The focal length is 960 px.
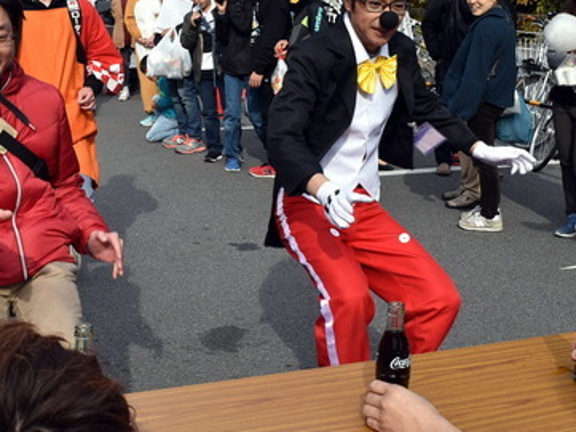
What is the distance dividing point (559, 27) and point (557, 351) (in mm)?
3819

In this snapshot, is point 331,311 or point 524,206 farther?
point 524,206

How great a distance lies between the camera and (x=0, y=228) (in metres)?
3.15

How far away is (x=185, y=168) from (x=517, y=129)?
3.48 m

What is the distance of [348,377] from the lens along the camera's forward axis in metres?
2.76

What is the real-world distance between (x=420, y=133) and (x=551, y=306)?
2.21m

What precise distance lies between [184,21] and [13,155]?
261 inches

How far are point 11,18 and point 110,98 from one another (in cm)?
1155

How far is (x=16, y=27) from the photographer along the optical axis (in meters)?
3.34

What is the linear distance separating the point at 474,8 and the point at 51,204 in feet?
14.4

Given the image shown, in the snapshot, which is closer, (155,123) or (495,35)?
(495,35)

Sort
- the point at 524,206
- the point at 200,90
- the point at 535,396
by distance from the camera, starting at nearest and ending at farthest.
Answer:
the point at 535,396, the point at 524,206, the point at 200,90

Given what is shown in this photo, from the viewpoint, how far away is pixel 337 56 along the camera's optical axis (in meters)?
3.62

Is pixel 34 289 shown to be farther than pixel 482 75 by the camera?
No

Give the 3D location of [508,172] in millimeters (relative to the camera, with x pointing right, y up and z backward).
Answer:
(2154, 423, -9398)

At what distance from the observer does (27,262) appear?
10.4ft

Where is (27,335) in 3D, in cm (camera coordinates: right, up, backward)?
(-35, -16, -130)

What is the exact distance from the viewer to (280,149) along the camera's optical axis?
3397 mm

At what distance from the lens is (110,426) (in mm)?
1192

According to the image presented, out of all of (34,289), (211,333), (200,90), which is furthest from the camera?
(200,90)

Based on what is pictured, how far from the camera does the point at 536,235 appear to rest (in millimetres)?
7319

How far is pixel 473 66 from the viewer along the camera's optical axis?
22.6ft

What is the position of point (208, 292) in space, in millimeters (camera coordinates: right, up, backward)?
(-498, -477, -6009)
